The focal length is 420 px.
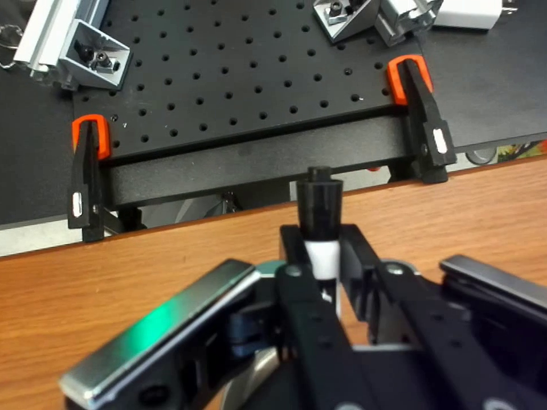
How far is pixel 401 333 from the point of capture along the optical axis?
0.106 meters

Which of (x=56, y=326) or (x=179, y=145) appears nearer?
(x=56, y=326)

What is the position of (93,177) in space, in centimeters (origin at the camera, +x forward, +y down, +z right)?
(33.7, -2.2, -14.8)

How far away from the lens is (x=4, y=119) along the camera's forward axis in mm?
387

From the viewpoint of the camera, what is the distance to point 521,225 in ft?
1.006

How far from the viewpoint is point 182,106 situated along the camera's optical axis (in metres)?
0.362

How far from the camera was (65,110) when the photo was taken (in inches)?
15.15

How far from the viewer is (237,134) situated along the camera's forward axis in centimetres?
35.2

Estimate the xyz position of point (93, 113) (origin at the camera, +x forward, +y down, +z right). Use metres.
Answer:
(0.367, -0.082, -0.161)

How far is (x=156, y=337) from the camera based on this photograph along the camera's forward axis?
0.311 ft

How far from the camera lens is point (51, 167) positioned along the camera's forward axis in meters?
0.370

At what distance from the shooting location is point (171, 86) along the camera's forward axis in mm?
369

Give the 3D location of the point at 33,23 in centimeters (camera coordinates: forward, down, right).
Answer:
(34.7, -15.5, -20.4)

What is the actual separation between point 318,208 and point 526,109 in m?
0.279

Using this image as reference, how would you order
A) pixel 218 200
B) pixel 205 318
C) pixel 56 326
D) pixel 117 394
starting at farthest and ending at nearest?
1. pixel 218 200
2. pixel 56 326
3. pixel 205 318
4. pixel 117 394

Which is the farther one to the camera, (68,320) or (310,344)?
(68,320)

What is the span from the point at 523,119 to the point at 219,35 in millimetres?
268

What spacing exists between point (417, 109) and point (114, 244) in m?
0.255

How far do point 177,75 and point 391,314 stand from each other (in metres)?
0.319

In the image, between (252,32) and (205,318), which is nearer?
(205,318)

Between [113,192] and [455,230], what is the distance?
0.276 metres

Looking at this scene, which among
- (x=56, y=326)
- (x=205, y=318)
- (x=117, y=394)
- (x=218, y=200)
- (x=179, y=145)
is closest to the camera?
(x=117, y=394)

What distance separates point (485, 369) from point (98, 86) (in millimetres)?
376
